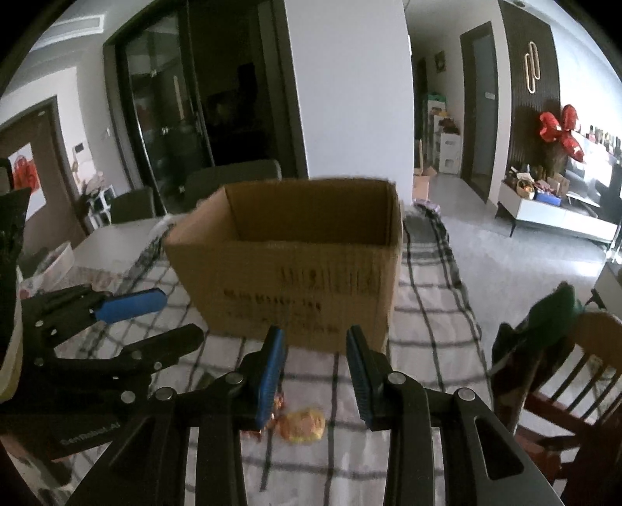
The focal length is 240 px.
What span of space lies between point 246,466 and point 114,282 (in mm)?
524

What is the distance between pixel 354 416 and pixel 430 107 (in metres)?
4.020

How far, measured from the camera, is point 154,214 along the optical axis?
2.387 ft

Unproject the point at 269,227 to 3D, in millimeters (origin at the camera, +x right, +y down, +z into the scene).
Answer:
(-65, -59, 340)

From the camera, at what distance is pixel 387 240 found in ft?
0.954

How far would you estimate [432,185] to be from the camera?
97.21 inches

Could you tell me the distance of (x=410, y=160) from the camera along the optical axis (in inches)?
44.43

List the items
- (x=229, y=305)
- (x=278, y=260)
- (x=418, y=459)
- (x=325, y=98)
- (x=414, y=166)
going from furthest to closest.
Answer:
(x=414, y=166), (x=325, y=98), (x=229, y=305), (x=278, y=260), (x=418, y=459)

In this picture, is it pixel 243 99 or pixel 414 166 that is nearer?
pixel 243 99

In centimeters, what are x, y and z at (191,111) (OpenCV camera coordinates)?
(-82.2, -104.4, 119.4)

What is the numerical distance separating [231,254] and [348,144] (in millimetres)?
1169

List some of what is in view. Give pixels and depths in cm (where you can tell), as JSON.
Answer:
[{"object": "wooden chair", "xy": [597, 338]}, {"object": "coppery sweet", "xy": [278, 405]}, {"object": "worktop", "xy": [427, 311], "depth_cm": 28.8}, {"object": "yellow wrapped snack", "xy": [305, 424], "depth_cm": 18.7}, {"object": "box", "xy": [295, 265], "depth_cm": 18.1}]

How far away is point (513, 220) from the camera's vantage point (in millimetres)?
1518

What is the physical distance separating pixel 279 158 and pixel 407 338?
1429 millimetres

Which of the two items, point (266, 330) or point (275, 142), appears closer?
point (266, 330)

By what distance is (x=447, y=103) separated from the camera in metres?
2.580

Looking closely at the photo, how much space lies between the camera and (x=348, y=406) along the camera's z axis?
8.30 inches

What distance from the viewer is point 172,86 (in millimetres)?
1070
